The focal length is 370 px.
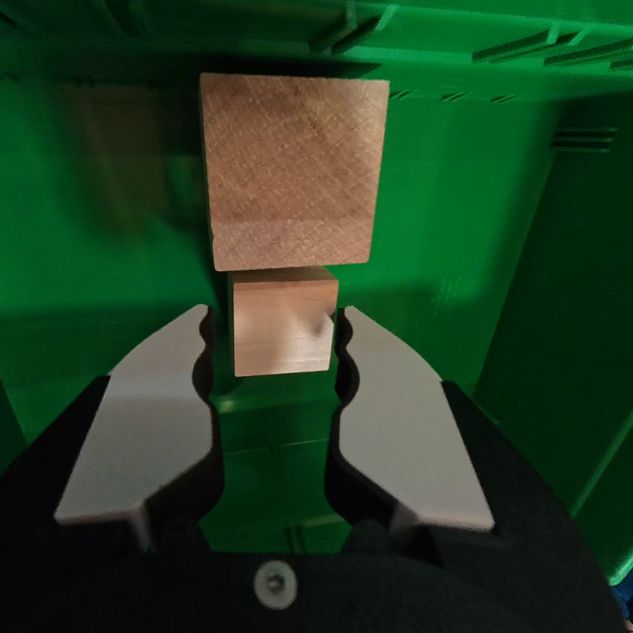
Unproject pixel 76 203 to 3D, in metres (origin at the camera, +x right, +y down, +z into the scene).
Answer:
(-0.093, -0.043, 0.134)

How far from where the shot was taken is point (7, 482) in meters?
0.06

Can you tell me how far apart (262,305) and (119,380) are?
5.8cm

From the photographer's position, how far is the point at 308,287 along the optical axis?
13.4cm

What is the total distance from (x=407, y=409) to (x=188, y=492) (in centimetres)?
5.1

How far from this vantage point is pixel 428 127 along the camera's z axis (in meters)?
0.17

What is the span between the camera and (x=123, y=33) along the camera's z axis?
0.08 meters

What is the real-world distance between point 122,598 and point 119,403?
4.4cm

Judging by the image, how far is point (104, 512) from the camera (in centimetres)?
5.8

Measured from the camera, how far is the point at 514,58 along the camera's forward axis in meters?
0.11

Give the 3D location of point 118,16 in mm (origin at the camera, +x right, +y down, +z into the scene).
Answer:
(-39, -59, 71)

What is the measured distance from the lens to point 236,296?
12.8 centimetres

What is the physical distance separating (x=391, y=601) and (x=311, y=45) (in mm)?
112

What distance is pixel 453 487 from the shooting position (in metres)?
0.07

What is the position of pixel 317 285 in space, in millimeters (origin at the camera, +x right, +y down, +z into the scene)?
(-1, -11, 134)

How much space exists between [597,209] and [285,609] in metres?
0.20

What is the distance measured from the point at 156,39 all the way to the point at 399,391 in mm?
100

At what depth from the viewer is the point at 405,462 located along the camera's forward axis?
74mm
